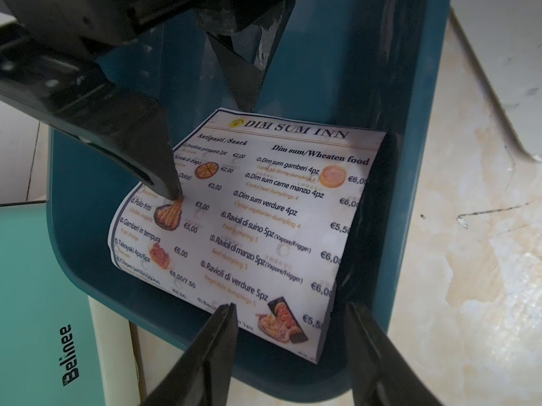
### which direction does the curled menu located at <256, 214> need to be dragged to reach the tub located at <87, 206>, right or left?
Left

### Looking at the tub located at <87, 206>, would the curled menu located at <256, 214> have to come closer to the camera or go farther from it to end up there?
Farther

